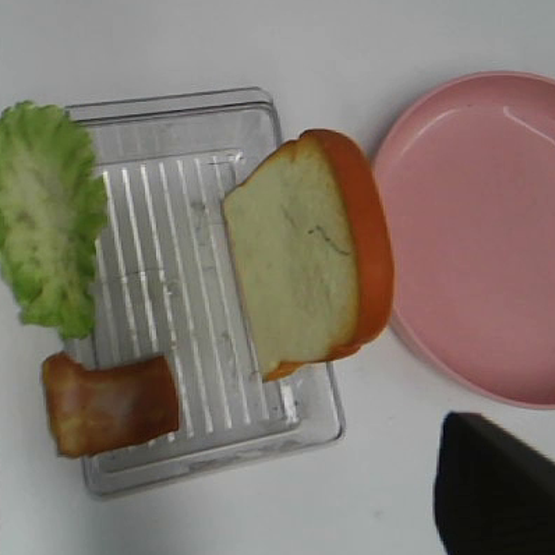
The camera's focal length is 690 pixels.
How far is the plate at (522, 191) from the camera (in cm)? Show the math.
Actual size ≈ 20.7 cm
Edge pixels: (517, 73), (517, 403)
Apparent size = 403 - 73 = 330 px
Distance = focal length · actual size / apparent size = 690 · 20.7 / 330 = 43.3 cm
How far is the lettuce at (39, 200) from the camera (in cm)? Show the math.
Actual size ≈ 10.5 cm
Edge pixels: (39, 106), (39, 324)
Apparent size = 324 - 106 = 218 px
Distance = focal length · actual size / apparent size = 690 · 10.5 / 218 = 33.2 cm
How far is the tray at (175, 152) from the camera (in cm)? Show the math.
Actual size ≈ 20.6 cm
Edge pixels: (137, 99), (218, 468)
Apparent size = √((218 - 137)² + (468 - 99)²) = 378 px
Distance = focal length · actual size / apparent size = 690 · 20.6 / 378 = 37.6 cm
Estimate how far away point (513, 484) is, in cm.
9.4
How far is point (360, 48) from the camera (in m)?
0.456
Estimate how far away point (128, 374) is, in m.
0.378
